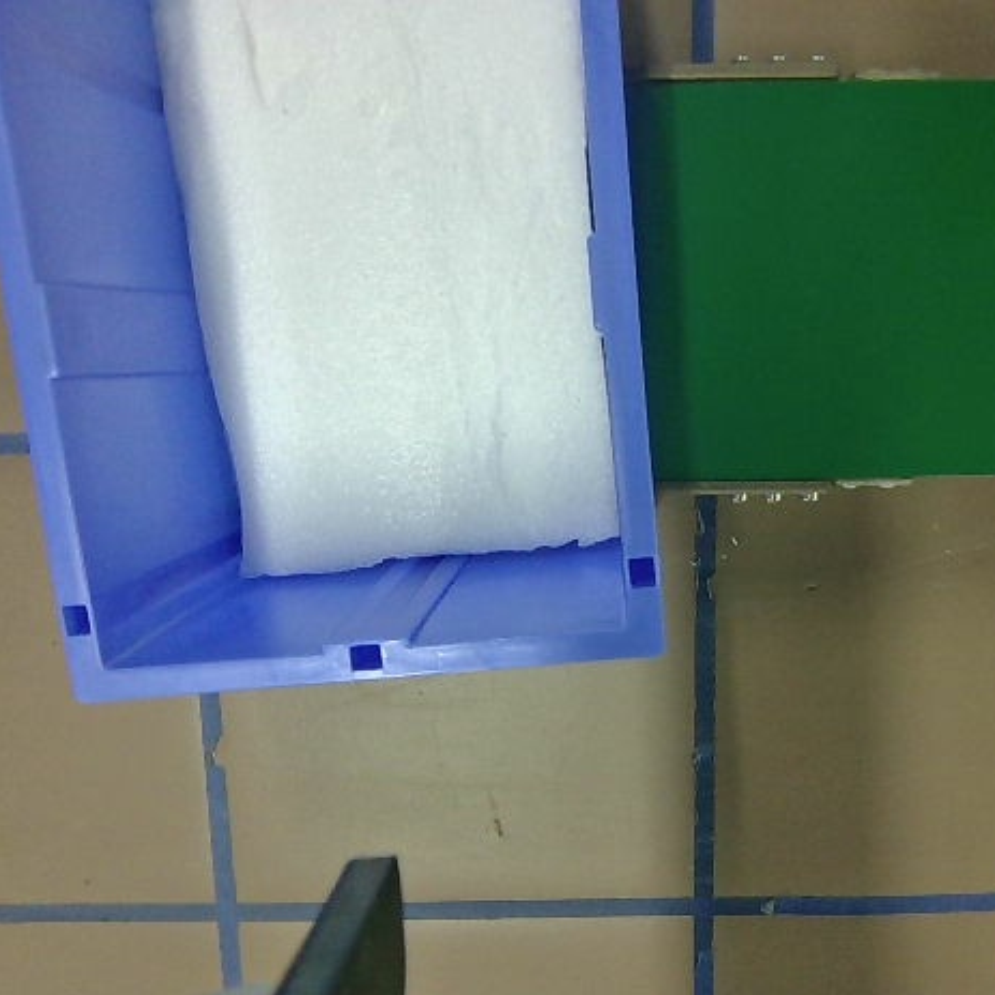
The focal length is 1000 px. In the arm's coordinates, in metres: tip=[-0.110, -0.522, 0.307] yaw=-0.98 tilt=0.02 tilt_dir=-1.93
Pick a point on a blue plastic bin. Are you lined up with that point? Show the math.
Blue plastic bin: at (157, 613)
Spot straight below the gripper: (655, 625)
Error right in the picture ≈ -0.182 m
Error up in the picture ≈ -0.001 m
Picture right, in the arm's axes = (cos(yaw), sin(yaw)) = (cos(-0.98), sin(-0.98)) = (0.557, -0.830)
Picture up, in the arm's axes = (-sin(yaw), cos(yaw)) = (0.830, 0.557)
Move = error right × picture right + error up × picture up = -0.182 × (0.557, -0.830) + (-0.001) × (0.830, 0.557) = (-0.102, 0.151) m
Goal = tip + move = (-0.110, -0.522) + (-0.102, 0.151) = (-0.212, -0.371) m
Length of the move = √((-0.102)² + 0.151²) = 0.182 m
Lined up (within 0.02 m)? 0.182 ≥ 0.02, so no
